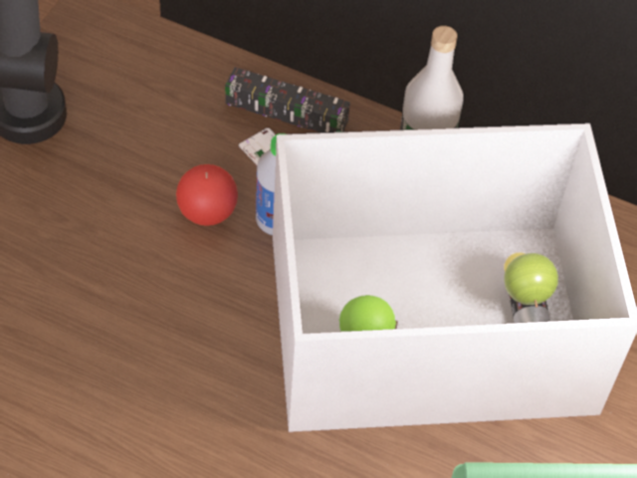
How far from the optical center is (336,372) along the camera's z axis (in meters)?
1.707

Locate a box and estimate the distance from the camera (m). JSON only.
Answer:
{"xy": [286, 102], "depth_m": 2.073}

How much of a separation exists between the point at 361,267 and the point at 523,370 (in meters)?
0.314

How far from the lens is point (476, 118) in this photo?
8.135 feet

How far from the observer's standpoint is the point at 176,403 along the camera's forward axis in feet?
6.016

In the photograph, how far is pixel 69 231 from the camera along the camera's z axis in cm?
197.8

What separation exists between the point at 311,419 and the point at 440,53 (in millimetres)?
486

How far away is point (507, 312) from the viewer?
76.14 inches

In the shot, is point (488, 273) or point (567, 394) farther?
point (488, 273)

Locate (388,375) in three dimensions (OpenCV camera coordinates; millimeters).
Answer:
(84, 163, 1724)

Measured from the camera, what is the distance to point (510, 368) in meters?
1.735

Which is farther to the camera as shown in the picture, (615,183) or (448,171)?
(615,183)

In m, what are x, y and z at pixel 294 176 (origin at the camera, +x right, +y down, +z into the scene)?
(-0.031, -0.080, 1.869)

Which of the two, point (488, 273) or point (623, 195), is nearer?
point (488, 273)

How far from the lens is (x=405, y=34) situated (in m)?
2.402

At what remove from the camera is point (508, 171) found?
1.900 metres

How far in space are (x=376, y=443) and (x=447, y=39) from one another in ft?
1.684

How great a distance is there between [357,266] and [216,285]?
19.3 centimetres
